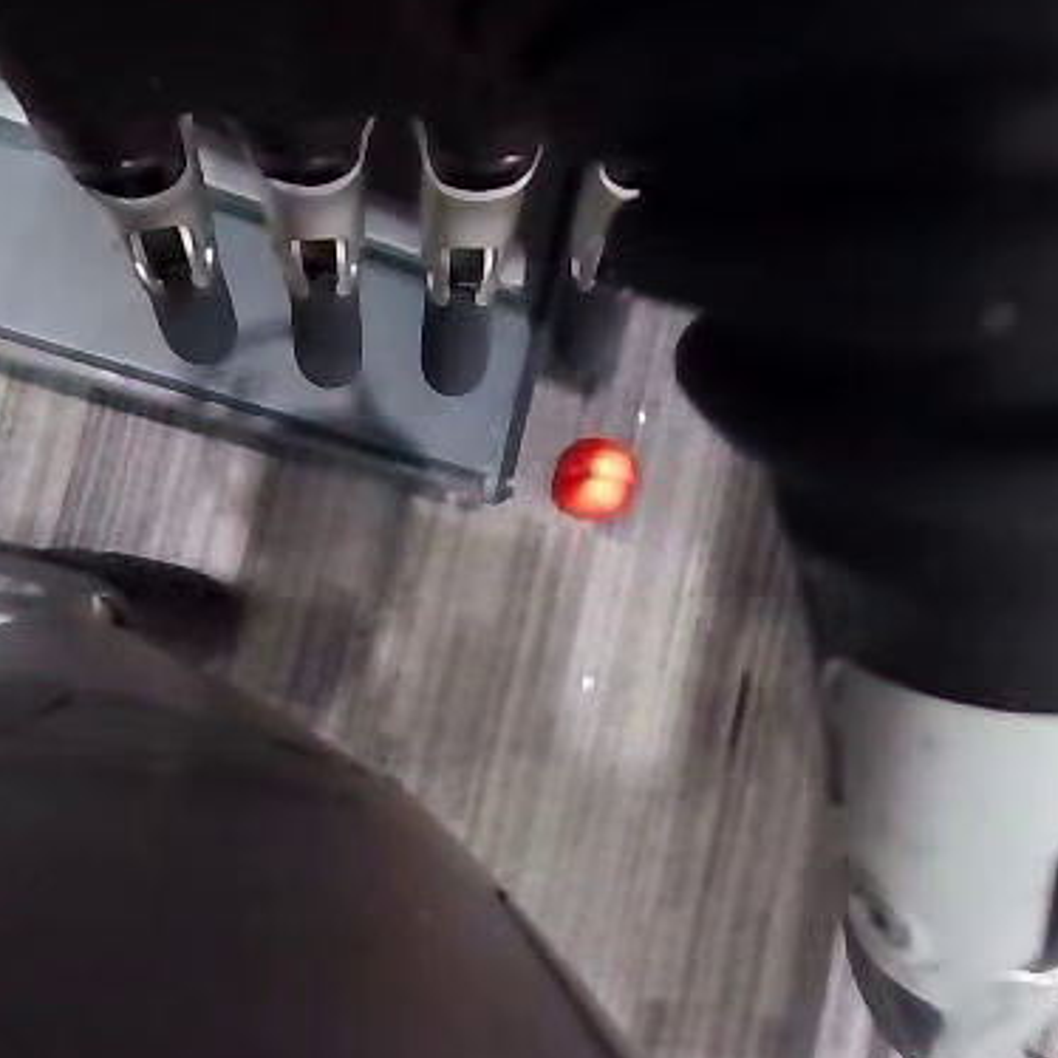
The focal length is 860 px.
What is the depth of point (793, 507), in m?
0.079
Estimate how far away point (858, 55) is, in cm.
5.1
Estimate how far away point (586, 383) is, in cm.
58.5
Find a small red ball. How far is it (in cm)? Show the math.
Pixel: (595, 473)
Opposite edges: (553, 478), (637, 478)
Apparent span = 637 - 553 = 84 px
Actual span ≈ 5.3 cm
Depth = focal length · actual span / apparent span = 860 · 5.3 / 84 = 54.3 cm
